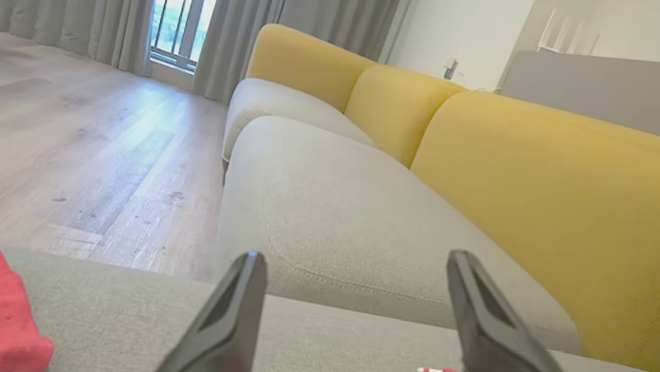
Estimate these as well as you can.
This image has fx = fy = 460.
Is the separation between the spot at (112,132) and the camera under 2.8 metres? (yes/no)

yes

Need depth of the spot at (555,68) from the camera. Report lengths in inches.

About 63.1 inches.

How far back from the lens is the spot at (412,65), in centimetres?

That's 297.8 centimetres.

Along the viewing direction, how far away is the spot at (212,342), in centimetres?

That's 7.9 centimetres.

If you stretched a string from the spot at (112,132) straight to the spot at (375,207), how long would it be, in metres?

Roughly 1.513 metres in a straight line.

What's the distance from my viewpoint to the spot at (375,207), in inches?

33.4 inches, roughly.

